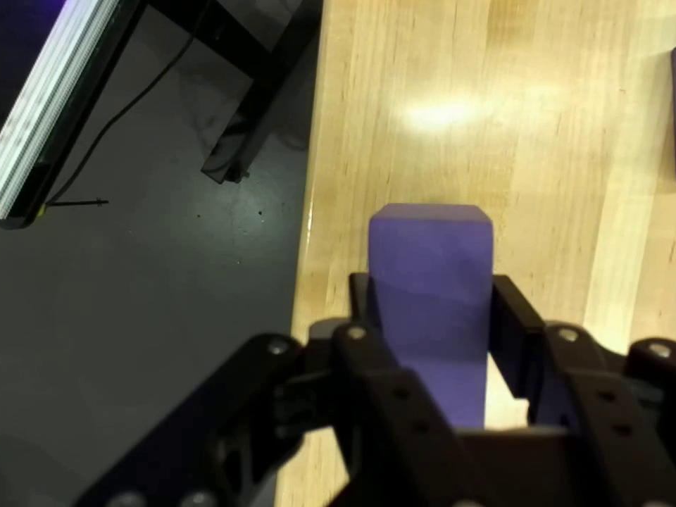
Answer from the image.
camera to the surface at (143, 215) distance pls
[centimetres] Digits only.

140.2

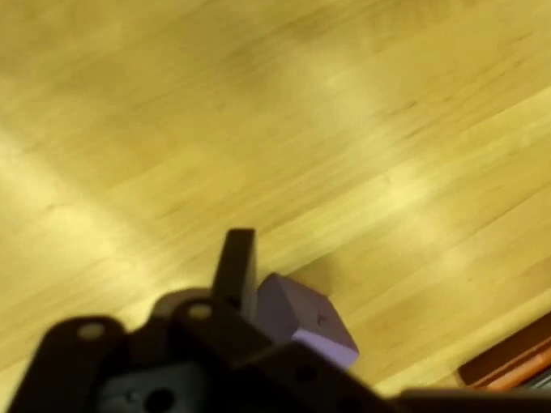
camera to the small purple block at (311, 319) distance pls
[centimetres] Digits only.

25.3

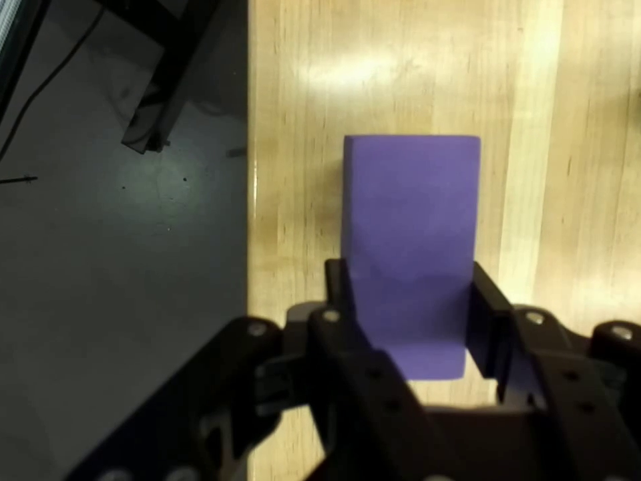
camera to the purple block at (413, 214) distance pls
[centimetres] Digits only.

14.8

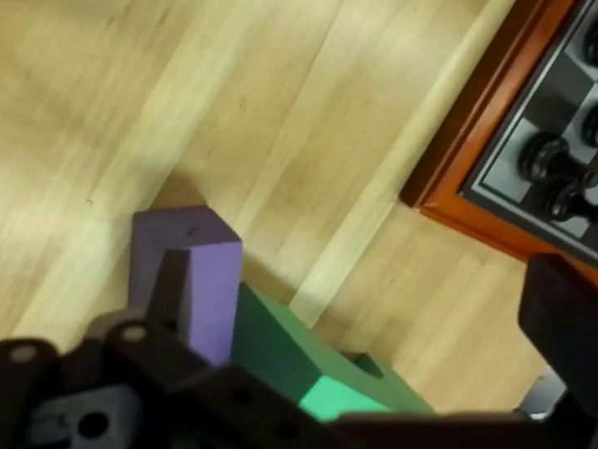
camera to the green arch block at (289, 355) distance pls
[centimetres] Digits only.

27.3

